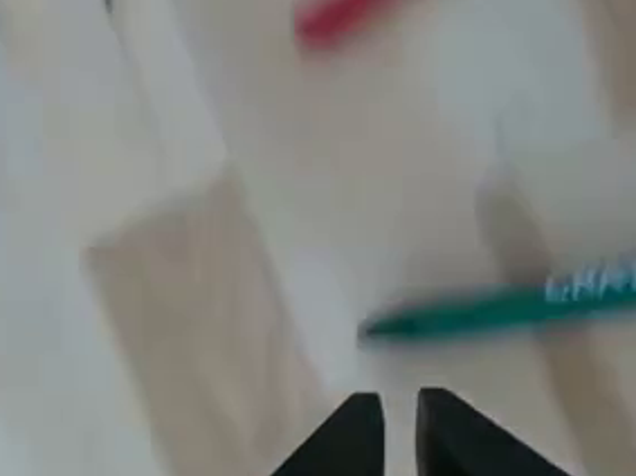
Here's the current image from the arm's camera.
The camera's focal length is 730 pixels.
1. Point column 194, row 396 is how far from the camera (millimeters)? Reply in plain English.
The depth is 164 mm.
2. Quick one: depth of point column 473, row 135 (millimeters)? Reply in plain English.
136 mm from the camera.
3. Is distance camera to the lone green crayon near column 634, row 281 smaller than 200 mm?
Yes
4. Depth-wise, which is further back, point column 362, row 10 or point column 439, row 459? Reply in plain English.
That would be point column 362, row 10.
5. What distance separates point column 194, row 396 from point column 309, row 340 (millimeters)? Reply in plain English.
roughly 32 mm
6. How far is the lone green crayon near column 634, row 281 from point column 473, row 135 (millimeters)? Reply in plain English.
Approximately 39 mm.
